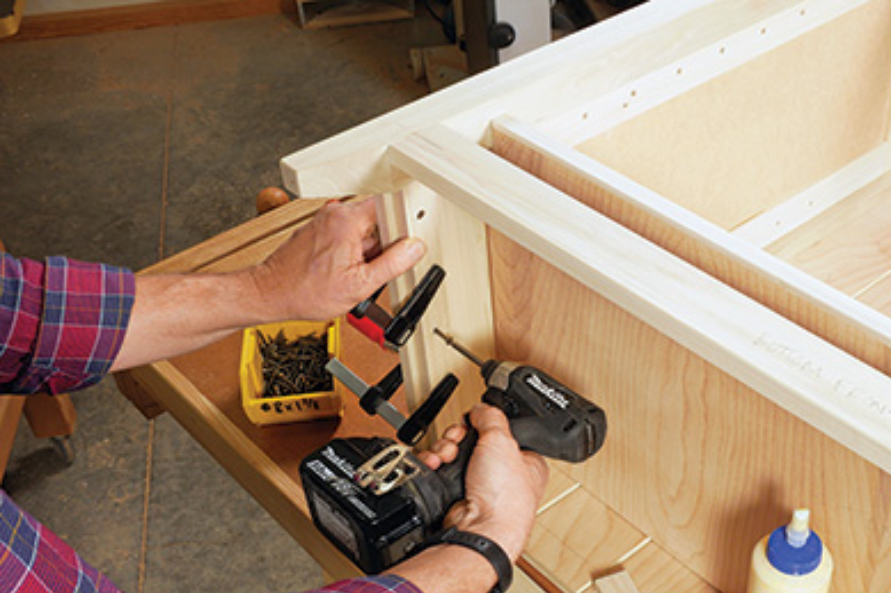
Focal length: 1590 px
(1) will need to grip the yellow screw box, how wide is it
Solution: about 0.11m
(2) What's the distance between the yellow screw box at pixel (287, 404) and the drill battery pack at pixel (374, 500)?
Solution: about 0.29m
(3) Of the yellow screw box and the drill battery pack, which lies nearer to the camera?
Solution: the drill battery pack
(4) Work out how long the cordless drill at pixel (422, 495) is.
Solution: about 0.26m
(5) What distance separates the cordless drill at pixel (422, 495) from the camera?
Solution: about 1.37m
